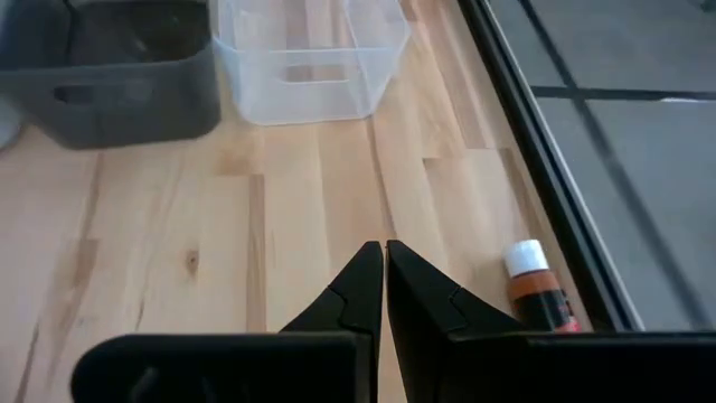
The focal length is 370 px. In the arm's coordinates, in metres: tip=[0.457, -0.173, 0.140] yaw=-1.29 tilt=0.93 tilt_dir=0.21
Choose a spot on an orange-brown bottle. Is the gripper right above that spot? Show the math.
Orange-brown bottle: at (535, 288)
Spot straight below the gripper: (349, 348)
Error right in the image ≈ 0.119 m
Error up in the image ≈ 0.034 m
Image right, in the arm's axes = (cos(yaw), sin(yaw)) = (cos(-1.29), sin(-1.29)) = (0.277, -0.961)
Image up, in the arm's axes = (-sin(yaw), cos(yaw)) = (0.961, 0.277)
Move = error right · image right + error up · image up = 0.119 · (0.277, -0.961) + 0.034 · (0.961, 0.277) = (0.066, -0.105) m
New position = tip + move = (0.457, -0.173) + (0.066, -0.105) = (0.523, -0.278) m
Length of the move = √(0.066² + (-0.105)²) = 0.124 m
Lined up (within 0.02 m)? 0.124 ≥ 0.02, so no
